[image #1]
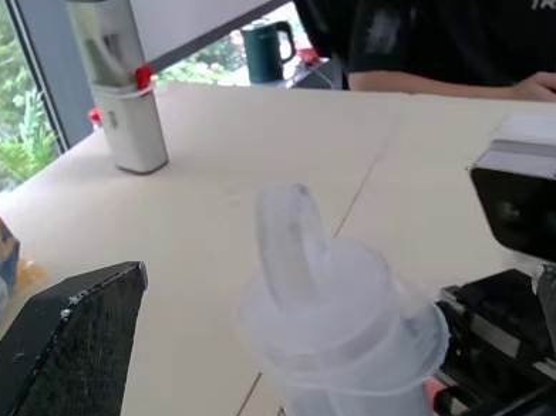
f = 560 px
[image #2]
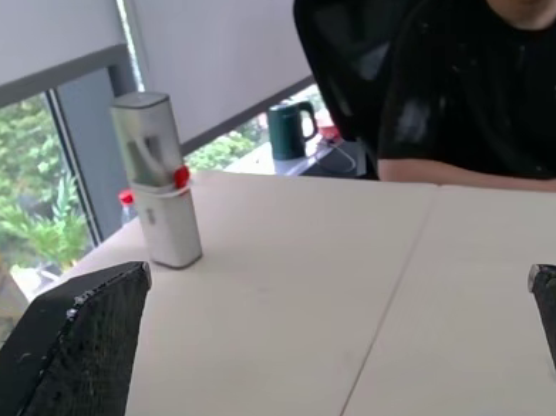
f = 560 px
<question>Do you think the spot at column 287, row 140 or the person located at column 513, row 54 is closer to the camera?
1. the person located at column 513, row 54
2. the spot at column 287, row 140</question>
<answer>1</answer>
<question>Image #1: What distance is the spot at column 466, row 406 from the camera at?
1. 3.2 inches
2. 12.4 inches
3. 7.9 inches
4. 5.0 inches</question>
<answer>3</answer>
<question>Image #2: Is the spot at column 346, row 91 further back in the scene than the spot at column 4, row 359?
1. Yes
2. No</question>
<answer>1</answer>
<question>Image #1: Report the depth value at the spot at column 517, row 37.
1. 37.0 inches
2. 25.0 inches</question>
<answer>1</answer>
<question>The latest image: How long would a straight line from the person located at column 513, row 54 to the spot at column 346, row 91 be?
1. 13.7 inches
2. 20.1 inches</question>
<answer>1</answer>
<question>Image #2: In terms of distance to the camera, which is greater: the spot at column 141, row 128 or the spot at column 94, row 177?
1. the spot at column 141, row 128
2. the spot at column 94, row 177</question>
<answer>2</answer>
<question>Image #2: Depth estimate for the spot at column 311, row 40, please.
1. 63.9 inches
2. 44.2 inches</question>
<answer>2</answer>
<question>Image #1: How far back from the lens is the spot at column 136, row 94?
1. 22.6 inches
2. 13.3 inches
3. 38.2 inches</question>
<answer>1</answer>
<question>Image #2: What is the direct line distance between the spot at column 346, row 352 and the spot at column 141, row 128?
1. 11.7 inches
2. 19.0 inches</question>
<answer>1</answer>
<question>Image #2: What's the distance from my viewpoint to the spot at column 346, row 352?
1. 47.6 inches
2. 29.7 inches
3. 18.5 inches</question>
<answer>3</answer>
